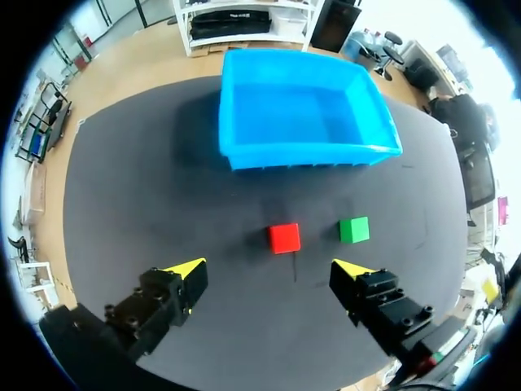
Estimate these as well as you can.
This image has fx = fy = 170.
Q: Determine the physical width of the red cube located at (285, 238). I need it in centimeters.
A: 3.2 cm
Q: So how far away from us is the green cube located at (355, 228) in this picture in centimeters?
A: 19.0 cm
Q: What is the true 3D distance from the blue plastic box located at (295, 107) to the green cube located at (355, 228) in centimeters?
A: 19.3 cm
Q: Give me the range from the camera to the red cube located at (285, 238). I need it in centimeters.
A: 18.1 cm
